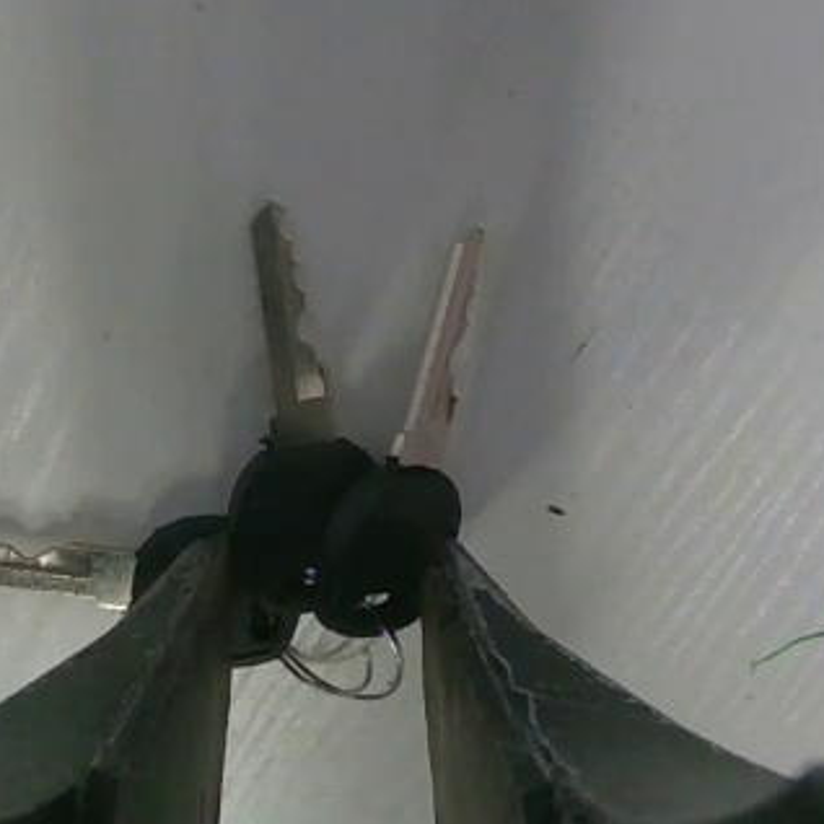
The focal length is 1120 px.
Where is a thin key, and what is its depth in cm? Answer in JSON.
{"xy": [299, 423], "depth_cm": 15.0}
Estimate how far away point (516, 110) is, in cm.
13.4
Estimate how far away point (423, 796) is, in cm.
17.7
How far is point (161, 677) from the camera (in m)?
0.096
